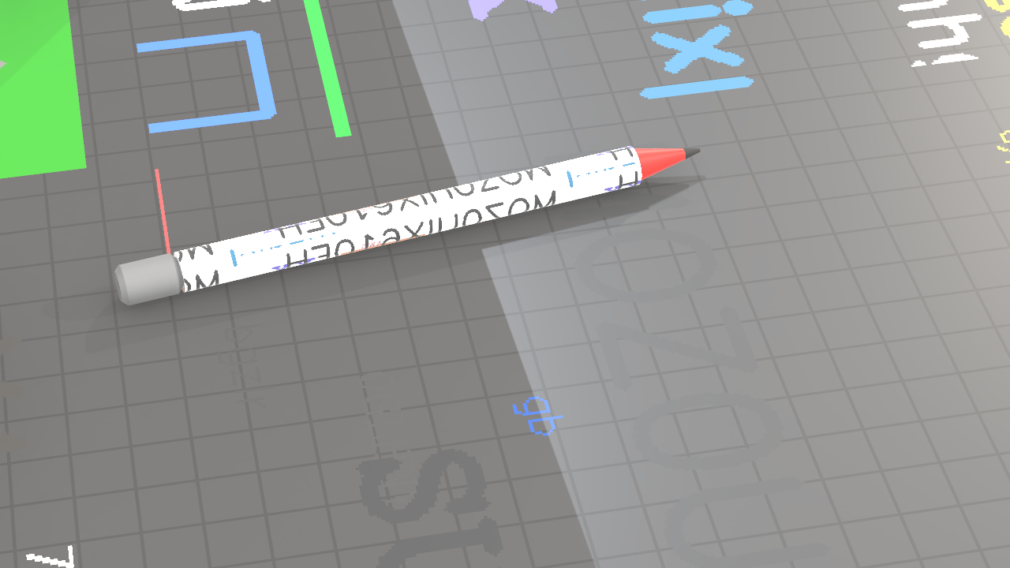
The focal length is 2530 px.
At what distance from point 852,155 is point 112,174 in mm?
138

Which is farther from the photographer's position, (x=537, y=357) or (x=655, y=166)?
(x=655, y=166)

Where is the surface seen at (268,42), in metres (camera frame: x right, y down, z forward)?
(-0.047, -0.048, 0.504)

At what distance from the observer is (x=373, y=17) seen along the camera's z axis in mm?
510

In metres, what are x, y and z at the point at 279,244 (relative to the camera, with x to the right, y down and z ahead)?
(-0.040, -0.007, 0.446)

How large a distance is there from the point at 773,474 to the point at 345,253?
3.55 inches

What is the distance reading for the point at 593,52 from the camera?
50.1 centimetres

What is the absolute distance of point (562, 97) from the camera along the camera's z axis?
48.9cm

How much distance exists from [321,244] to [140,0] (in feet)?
0.308

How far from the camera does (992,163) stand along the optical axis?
473 millimetres

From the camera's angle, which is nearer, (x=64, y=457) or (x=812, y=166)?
(x=64, y=457)

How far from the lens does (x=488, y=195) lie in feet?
1.497

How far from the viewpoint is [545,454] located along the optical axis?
41.5cm

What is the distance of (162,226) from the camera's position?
0.460 meters

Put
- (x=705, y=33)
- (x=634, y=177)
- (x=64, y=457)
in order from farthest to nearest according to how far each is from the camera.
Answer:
1. (x=705, y=33)
2. (x=634, y=177)
3. (x=64, y=457)

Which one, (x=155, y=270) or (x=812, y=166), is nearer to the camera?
(x=155, y=270)

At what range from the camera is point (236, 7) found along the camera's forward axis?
51.3cm

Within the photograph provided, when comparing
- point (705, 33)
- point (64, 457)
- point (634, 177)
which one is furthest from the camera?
point (705, 33)

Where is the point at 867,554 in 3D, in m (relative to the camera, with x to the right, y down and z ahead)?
(0.057, 0.042, 0.398)

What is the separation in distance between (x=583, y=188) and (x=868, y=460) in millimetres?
80

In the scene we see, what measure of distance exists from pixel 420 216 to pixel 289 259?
0.025 m

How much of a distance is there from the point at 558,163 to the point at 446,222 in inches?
0.95

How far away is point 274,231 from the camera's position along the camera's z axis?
1.469ft
